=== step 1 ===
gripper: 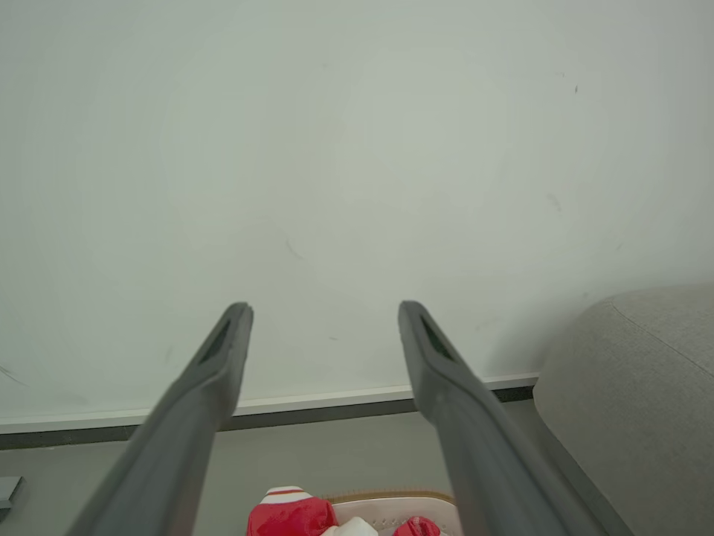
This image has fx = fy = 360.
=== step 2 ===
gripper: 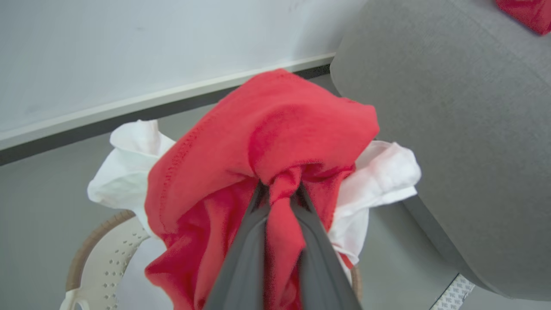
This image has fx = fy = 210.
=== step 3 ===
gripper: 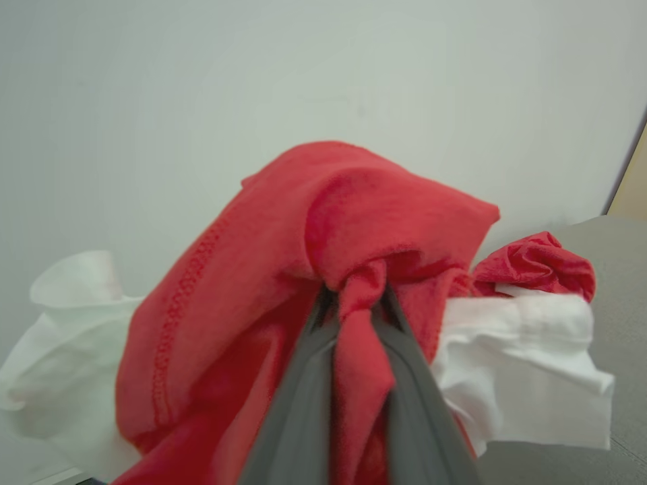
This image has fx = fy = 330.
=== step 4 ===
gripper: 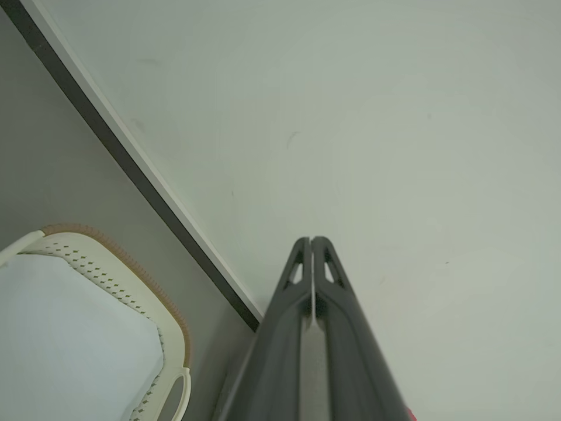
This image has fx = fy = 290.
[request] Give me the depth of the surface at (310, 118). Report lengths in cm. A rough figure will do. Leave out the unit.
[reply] 51
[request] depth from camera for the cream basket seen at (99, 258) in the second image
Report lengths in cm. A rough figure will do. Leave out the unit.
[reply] 23
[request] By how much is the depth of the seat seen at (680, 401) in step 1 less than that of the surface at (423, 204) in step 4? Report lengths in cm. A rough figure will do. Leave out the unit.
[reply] 13
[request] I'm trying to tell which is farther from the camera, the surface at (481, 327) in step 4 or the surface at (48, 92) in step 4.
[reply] surface at (481, 327) in step 4
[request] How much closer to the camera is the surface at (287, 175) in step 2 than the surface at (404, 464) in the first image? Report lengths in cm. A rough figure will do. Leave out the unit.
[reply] 56
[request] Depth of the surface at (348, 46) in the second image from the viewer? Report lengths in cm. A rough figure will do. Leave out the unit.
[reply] 40
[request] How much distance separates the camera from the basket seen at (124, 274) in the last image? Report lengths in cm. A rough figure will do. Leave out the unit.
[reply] 43
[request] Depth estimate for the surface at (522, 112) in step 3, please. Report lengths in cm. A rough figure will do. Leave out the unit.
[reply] 75
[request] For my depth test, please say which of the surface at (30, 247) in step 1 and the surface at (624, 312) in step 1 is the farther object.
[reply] surface at (624, 312) in step 1
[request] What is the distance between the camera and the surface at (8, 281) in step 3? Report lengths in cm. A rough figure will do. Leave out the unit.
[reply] 38
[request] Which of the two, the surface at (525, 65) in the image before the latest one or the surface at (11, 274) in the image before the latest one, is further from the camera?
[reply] surface at (525, 65) in the image before the latest one
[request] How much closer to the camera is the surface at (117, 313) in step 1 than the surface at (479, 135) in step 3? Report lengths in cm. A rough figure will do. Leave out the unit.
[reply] 19
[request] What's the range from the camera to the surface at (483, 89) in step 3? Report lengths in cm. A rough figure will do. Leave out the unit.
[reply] 66
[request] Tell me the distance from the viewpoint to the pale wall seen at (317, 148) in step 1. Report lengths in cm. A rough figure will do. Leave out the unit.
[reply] 49
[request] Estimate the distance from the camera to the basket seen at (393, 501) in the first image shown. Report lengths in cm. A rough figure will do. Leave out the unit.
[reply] 44
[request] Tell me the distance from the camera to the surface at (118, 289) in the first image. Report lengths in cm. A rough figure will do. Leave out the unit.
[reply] 50
